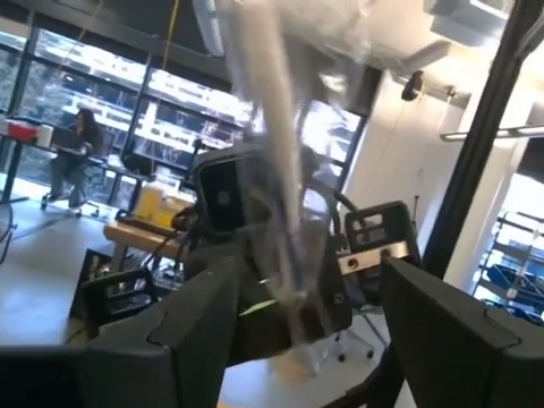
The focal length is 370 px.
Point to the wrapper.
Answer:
(280, 215)

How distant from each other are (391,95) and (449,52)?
98.0 centimetres

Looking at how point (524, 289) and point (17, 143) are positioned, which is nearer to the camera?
point (17, 143)

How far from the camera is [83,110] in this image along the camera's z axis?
164.59 inches

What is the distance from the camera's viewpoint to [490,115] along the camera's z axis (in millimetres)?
568

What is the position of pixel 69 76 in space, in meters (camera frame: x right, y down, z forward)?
(-2.352, -1.483, 4.318)

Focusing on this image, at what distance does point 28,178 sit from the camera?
13.324 feet

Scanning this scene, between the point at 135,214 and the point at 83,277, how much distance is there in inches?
29.30

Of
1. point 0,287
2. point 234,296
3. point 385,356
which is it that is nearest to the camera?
point 234,296

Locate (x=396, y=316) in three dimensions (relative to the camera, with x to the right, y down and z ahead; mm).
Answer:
(32, 29, 93)

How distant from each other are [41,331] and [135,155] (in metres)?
2.207

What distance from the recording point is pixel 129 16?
14.021 ft

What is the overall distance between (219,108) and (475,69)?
9.518 ft

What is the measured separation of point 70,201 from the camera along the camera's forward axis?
13.399 feet

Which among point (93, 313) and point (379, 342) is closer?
point (93, 313)

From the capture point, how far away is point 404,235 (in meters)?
0.216

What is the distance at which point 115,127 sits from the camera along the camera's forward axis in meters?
4.306

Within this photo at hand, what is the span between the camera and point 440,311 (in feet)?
0.238
